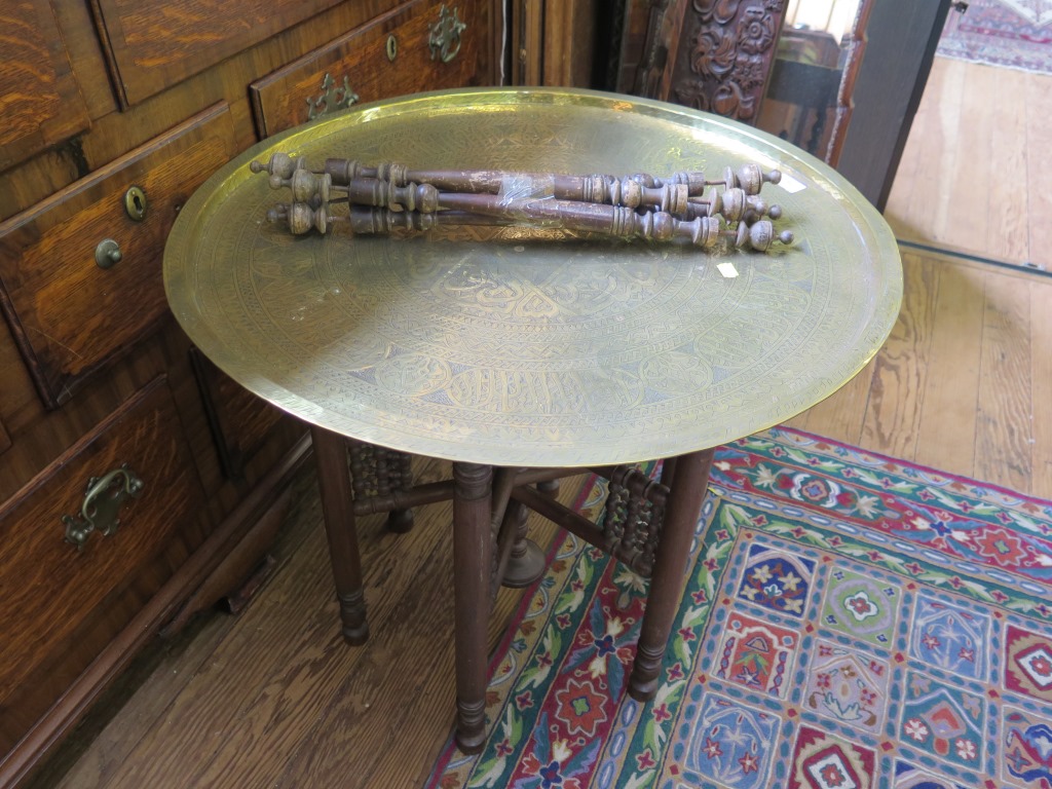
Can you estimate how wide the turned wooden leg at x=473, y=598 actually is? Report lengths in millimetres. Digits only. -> 32
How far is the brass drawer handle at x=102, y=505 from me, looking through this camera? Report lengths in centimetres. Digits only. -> 120.3
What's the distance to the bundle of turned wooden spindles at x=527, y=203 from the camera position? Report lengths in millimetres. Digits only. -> 1129
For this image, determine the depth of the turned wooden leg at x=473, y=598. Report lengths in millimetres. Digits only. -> 1166
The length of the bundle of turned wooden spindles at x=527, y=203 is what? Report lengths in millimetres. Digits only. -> 469
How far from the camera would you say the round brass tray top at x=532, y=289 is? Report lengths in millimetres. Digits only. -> 1101
